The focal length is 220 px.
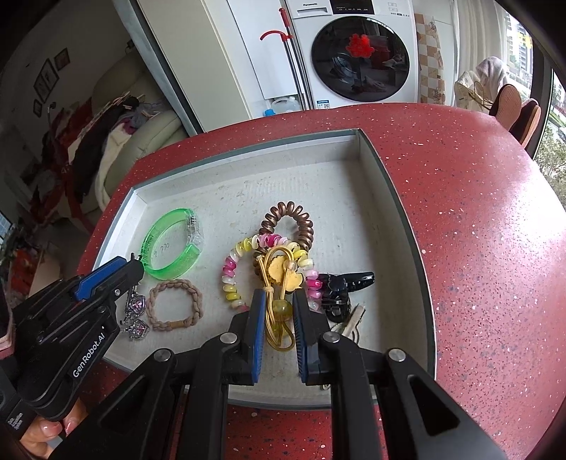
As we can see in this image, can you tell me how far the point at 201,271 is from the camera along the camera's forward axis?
0.568 feet

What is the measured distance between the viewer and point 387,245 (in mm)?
140

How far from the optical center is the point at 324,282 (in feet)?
0.413

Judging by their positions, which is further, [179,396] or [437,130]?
[437,130]

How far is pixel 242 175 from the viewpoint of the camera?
22.7cm

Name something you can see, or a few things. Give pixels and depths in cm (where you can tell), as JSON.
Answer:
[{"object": "yellow tie", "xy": [279, 283]}, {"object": "red counter", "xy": [478, 212]}, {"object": "shallow tray", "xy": [396, 197], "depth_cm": 12.4}]

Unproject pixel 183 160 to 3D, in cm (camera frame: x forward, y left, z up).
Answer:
(31.2, 15.0, 13.0)

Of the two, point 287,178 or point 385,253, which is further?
point 287,178

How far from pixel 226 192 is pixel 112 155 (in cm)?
93.2

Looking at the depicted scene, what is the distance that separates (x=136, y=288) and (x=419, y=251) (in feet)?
0.755

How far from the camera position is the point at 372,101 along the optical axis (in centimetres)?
88.8

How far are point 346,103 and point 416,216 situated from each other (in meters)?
1.092

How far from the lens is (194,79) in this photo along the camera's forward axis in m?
0.683

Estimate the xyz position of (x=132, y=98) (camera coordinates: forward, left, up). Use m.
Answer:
(0.795, 0.787, 0.778)

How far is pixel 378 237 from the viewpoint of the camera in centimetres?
14.8

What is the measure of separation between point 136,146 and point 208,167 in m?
0.735

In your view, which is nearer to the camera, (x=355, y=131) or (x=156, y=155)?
(x=355, y=131)

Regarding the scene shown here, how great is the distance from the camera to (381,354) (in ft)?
0.218
